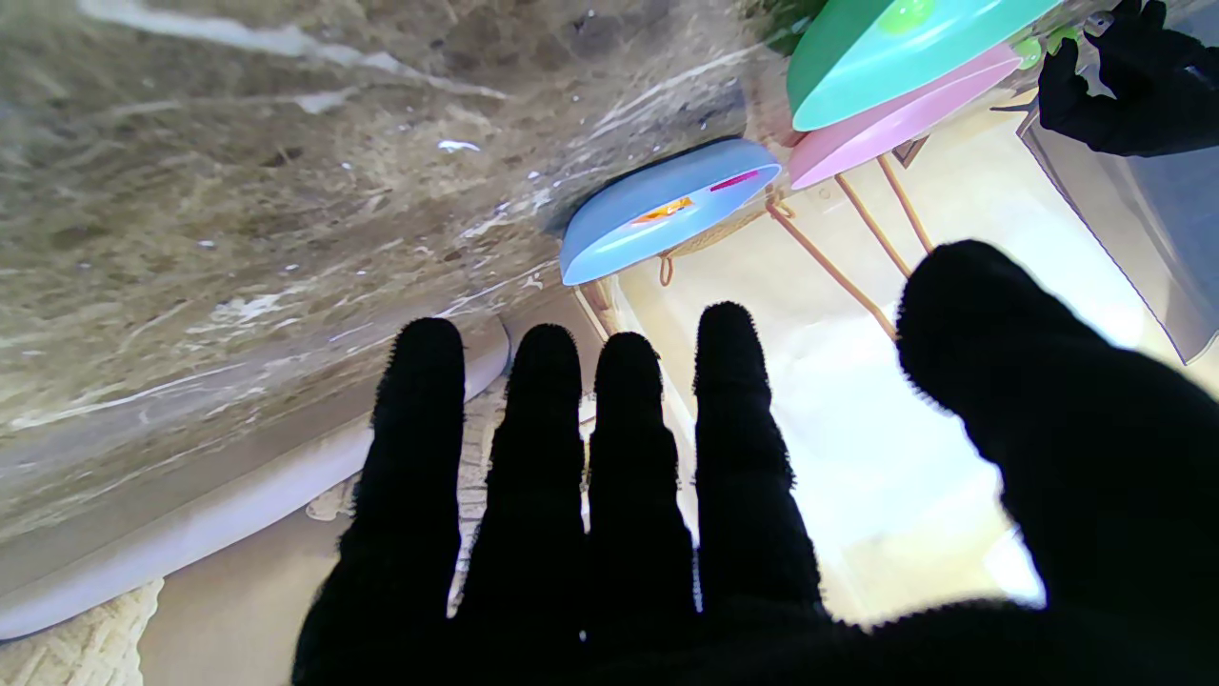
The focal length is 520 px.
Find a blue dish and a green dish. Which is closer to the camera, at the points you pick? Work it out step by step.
Blue dish: pixel (679, 196), depth ≈ 25.1 cm
Green dish: pixel (865, 74), depth ≈ 21.8 cm
Depths: 21.8 < 25.1
Answer: green dish
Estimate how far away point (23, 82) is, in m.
0.081
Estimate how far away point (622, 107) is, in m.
0.183
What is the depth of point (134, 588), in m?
0.464
